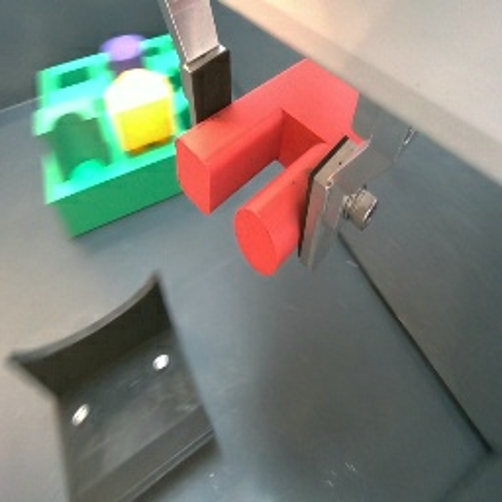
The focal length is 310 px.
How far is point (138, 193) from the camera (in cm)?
37.7
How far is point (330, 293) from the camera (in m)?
0.34
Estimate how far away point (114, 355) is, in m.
0.29
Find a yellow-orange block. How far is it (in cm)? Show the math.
Position in the image: (140, 102)
Opposite edges: (112, 117), (171, 96)
Span in the image = sqrt((171 - 112)^2 + (117 - 96)^2) = 63 px
Physical span: about 6.6 cm
Distance from the camera = focal length * physical span / span in the image = 310 * 6.6 / 63 = 32.5 cm
